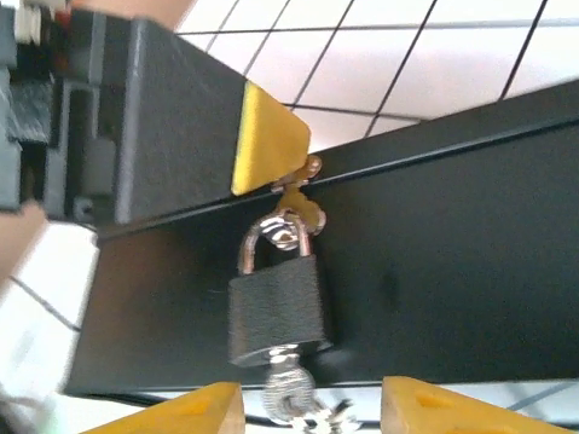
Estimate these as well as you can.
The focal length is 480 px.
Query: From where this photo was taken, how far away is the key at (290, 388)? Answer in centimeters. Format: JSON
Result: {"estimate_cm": 13.4}
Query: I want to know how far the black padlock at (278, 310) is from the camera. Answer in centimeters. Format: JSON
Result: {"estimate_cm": 14.6}
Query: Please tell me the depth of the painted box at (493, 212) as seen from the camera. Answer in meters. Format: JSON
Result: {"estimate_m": 0.133}
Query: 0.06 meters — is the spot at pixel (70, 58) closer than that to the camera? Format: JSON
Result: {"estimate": false}
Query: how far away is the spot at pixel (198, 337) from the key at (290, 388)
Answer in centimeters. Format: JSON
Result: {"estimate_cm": 4.9}
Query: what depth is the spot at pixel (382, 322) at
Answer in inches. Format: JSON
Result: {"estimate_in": 5.5}
